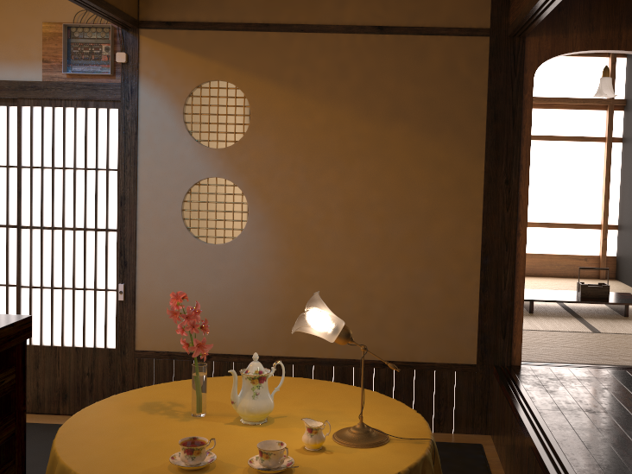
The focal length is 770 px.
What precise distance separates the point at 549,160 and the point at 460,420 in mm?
8937

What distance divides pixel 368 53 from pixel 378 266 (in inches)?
51.3

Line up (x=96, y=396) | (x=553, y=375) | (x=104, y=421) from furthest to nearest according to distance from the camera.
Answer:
(x=96, y=396)
(x=553, y=375)
(x=104, y=421)

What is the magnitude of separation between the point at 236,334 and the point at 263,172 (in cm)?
103

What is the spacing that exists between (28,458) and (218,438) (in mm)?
2091

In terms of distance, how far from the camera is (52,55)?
4799 mm

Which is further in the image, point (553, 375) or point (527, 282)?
point (527, 282)

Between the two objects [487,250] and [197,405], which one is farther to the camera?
[487,250]

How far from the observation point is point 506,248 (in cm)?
462

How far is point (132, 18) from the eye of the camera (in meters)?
4.62

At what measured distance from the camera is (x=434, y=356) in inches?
186

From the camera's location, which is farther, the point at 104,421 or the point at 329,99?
the point at 329,99

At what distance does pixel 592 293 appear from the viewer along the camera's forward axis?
6.61 meters

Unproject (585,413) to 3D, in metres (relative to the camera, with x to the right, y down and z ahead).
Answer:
(1.34, 0.88, 3.77)

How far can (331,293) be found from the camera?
4.76m

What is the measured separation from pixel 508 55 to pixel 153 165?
7.48 feet

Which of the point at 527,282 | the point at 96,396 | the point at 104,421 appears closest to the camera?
the point at 104,421

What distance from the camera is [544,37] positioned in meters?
4.50

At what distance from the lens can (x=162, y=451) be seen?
8.24 ft

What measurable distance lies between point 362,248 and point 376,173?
0.47 meters

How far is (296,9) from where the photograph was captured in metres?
4.63

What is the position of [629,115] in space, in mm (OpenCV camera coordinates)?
(3486, -1352, 8306)

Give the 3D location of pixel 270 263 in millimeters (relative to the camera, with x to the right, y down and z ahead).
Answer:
(-280, 165, 4782)
